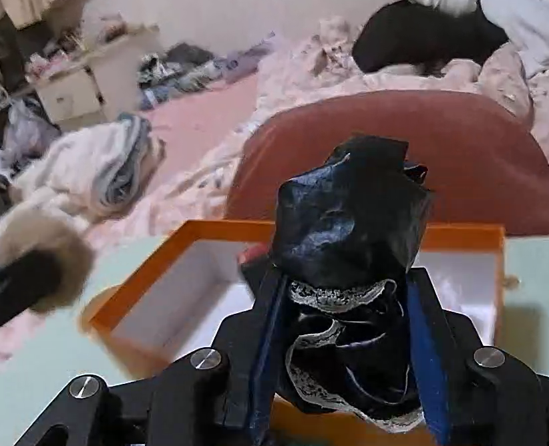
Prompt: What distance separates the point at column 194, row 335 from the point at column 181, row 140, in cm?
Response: Roughly 90.4 centimeters in a straight line.

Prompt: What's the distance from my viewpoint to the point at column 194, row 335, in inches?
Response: I'd estimate 12.3 inches.

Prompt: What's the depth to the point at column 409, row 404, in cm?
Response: Approximately 10.1 centimeters.

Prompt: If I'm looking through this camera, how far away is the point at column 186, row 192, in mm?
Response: Somewhere near 689 millimeters.

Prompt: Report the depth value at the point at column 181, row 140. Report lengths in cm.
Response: Approximately 113.4 centimeters.

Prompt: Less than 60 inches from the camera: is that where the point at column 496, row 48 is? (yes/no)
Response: yes

